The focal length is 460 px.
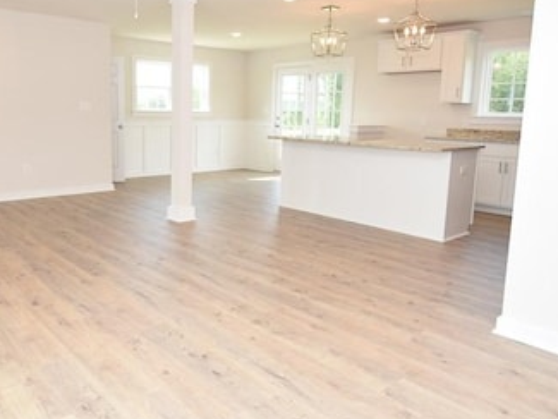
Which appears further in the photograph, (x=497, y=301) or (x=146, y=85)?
(x=146, y=85)

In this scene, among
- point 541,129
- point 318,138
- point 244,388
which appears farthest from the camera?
point 318,138

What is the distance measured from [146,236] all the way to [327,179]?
2247 millimetres

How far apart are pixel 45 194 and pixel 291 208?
10.9 ft

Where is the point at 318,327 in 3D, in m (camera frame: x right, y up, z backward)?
(0.20, -0.66, -2.78)

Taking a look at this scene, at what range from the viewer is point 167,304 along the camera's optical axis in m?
2.92

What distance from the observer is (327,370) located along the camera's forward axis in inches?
92.8

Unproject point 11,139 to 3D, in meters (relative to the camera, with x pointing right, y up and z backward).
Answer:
(-3.46, 0.89, -5.44)

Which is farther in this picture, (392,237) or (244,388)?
(392,237)

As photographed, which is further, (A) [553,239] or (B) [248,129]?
(B) [248,129]

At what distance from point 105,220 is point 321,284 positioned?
263 cm

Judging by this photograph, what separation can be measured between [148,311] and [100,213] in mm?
2741

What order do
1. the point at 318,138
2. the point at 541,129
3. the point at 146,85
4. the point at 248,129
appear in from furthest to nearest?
the point at 248,129, the point at 146,85, the point at 318,138, the point at 541,129

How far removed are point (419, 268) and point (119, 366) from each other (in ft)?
8.31

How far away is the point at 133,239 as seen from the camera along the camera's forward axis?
167 inches

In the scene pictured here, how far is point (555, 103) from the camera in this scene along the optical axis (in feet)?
8.22

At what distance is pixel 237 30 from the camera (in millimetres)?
6651

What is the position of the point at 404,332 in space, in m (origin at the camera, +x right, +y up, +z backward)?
(0.67, -0.67, -2.81)

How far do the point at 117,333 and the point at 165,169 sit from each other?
6.20m

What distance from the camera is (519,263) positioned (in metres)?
2.76

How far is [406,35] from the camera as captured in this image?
4819 millimetres

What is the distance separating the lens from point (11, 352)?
7.34ft

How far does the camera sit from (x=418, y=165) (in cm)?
481
